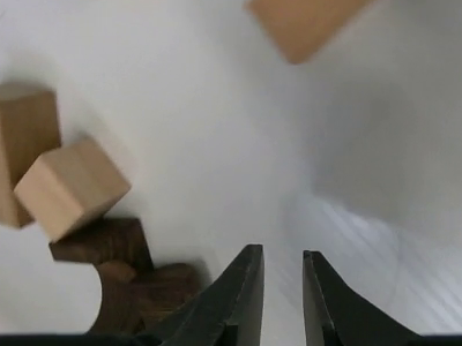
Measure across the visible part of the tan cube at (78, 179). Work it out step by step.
Real size: about 4.0 cm
Opposite edges: (33, 215), (107, 157)
Size in pixels = sqrt((107 - 33)^2 + (215 - 157)^2) = 94 px
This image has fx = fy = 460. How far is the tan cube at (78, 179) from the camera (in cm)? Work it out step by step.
Distance from the camera = focal length * real size / size in pixels = 460 * 4.0 / 94 = 19.6 cm
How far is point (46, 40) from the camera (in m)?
0.198
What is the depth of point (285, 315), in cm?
19.7
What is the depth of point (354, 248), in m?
0.173
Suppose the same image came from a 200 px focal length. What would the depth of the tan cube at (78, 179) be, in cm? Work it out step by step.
Distance from the camera = focal length * real size / size in pixels = 200 * 4.0 / 94 = 8.5 cm
